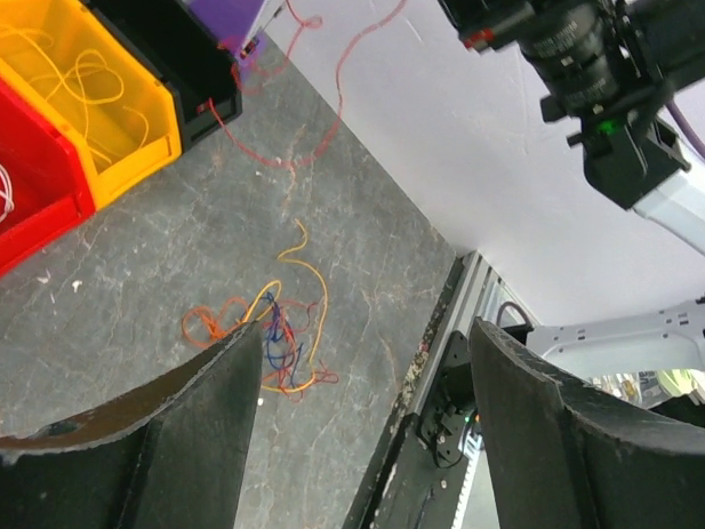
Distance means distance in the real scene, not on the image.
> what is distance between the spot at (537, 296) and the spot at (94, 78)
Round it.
about 78 centimetres
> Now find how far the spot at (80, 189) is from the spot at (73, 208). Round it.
about 2 centimetres
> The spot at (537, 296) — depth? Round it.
about 92 centimetres
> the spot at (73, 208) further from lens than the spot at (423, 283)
no
